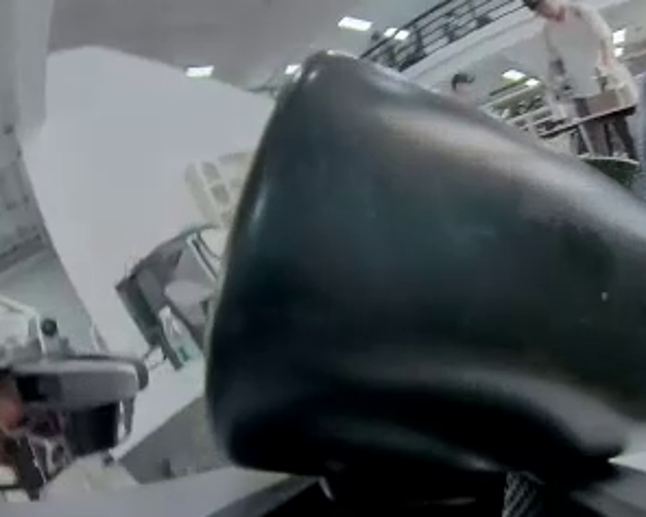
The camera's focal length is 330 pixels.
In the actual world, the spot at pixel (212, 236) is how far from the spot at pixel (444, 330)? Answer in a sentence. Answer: From the spot at pixel (212, 236) to the spot at pixel (444, 330) it is 2.696 m.
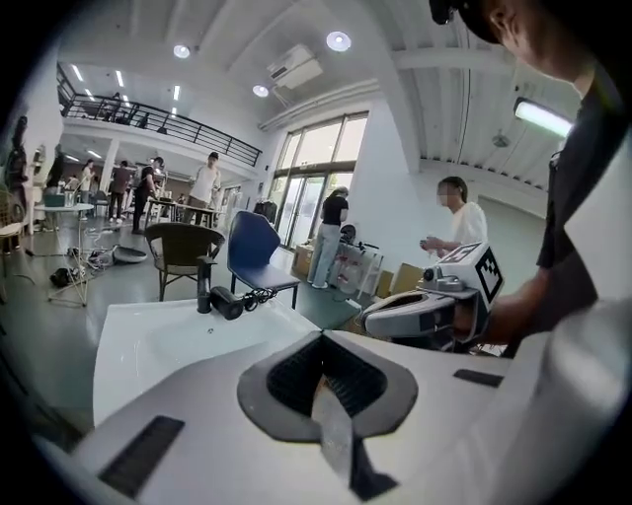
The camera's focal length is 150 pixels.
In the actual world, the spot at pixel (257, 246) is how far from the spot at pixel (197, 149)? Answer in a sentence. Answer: From the spot at pixel (257, 246) to the spot at pixel (197, 149) it is 5.684 m.
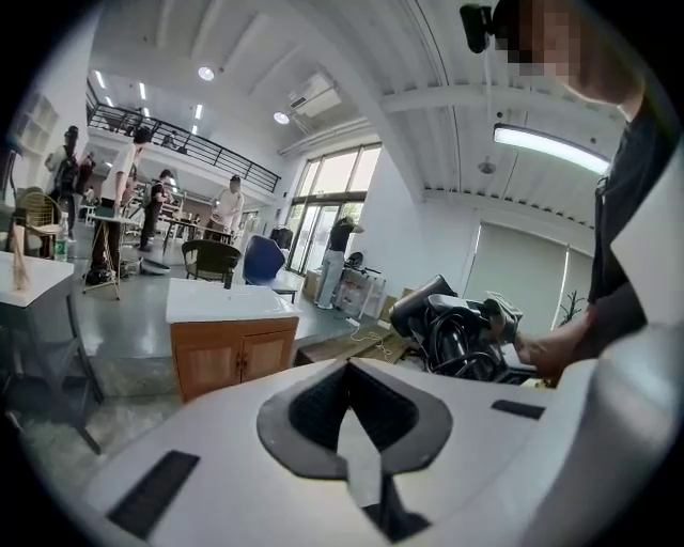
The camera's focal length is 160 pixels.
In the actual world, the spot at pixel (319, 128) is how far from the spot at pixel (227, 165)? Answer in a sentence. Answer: From the spot at pixel (319, 128) to the spot at pixel (227, 165) it is 3.580 m.
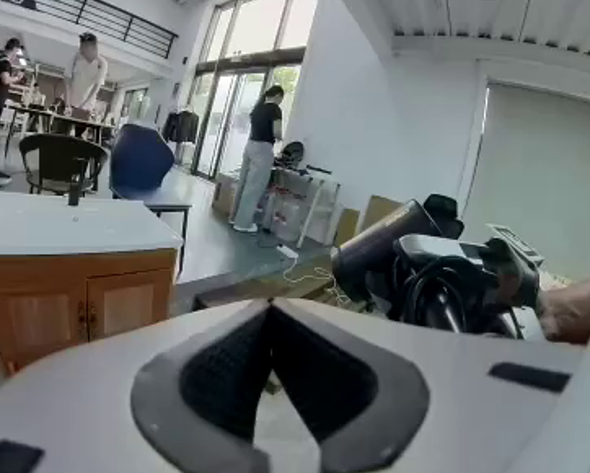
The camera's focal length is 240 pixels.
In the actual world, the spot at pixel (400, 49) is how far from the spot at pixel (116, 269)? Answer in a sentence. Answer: From the spot at pixel (400, 49) to the spot at pixel (116, 269) it is 3.220 m.
